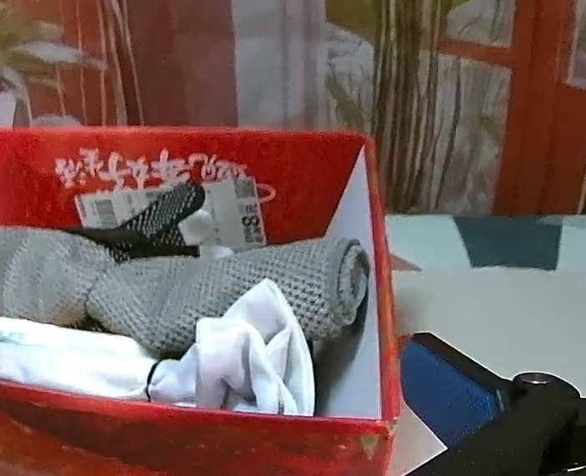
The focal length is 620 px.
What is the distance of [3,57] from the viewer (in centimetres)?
66.7

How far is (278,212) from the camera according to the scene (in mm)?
444

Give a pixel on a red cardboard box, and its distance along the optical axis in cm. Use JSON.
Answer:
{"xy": [195, 443], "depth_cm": 22.5}

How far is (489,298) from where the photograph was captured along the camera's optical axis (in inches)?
18.93

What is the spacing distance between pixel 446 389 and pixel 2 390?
18.3 cm

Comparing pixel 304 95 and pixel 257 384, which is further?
pixel 304 95

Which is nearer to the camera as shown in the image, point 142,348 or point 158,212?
point 142,348

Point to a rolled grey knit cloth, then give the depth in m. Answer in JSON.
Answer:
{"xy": [28, 277], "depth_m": 0.349}

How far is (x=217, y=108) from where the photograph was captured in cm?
68.9

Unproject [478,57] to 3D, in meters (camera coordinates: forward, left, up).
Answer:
(0.622, -0.201, 0.186)

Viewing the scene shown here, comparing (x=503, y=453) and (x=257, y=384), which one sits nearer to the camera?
(x=503, y=453)

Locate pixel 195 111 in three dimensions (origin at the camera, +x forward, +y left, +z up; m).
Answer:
(0.693, 0.110, 0.144)

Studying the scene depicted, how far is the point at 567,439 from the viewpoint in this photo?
0.085 metres

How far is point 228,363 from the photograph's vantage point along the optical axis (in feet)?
0.830

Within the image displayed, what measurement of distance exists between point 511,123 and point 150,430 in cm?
56.1

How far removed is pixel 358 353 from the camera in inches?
11.34

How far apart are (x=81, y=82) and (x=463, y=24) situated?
0.434 metres

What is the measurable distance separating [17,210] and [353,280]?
0.298 meters

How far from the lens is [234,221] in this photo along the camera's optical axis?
448 mm
